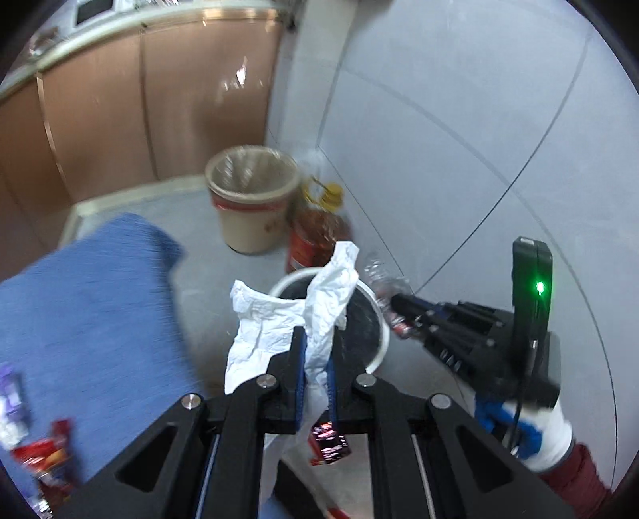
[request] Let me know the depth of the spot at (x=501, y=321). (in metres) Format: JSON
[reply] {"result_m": 0.173}
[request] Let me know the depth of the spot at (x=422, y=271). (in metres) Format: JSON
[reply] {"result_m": 0.450}
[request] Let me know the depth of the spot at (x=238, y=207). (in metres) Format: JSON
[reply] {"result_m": 0.611}
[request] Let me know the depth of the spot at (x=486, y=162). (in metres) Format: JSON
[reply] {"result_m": 0.269}
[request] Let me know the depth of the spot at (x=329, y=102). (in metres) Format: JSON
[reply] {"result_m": 0.632}
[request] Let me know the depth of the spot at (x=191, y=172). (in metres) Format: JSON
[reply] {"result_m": 0.848}
